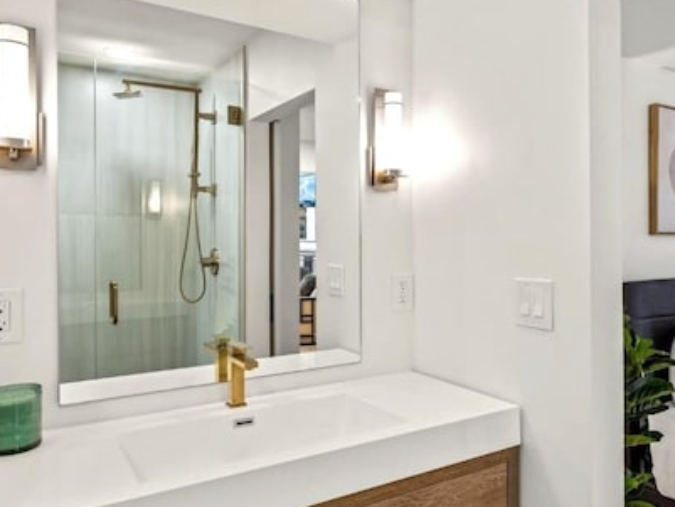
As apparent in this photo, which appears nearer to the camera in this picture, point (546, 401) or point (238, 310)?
point (546, 401)

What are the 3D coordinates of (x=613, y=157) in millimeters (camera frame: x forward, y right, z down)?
(1340, 652, -227)

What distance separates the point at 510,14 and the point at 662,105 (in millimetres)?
1821

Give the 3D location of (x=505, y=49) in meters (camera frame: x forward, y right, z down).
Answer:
(1.55, 0.45, -0.55)

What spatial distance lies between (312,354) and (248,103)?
2.46ft

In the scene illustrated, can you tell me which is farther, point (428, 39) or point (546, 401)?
point (428, 39)

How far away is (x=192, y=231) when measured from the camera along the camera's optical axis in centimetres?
167

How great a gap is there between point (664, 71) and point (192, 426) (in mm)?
2848

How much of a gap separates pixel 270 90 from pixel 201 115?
0.22 meters

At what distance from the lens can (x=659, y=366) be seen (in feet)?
7.40

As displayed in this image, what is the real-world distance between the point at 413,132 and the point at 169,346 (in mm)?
981

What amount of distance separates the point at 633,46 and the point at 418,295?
5.38 feet

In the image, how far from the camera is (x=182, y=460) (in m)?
1.47

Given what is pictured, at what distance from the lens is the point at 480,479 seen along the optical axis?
56.4 inches

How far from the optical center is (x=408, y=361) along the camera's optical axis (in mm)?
1956

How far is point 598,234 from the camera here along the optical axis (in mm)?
1328

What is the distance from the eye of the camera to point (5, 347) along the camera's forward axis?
1420mm

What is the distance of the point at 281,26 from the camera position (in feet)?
5.84

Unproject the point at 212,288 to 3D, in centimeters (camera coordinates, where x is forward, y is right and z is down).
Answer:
(170, -33, 10)

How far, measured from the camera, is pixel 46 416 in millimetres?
1462

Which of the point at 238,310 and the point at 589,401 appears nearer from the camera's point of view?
the point at 589,401
